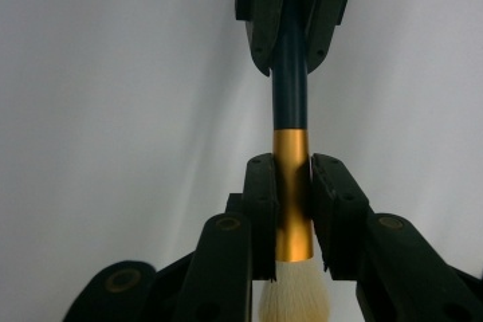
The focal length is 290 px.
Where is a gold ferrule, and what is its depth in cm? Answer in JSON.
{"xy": [294, 251], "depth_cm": 8.2}
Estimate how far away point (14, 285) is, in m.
0.143
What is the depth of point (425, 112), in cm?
18.3
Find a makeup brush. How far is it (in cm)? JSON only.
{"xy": [294, 302], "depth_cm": 7.9}
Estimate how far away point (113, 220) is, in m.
0.149
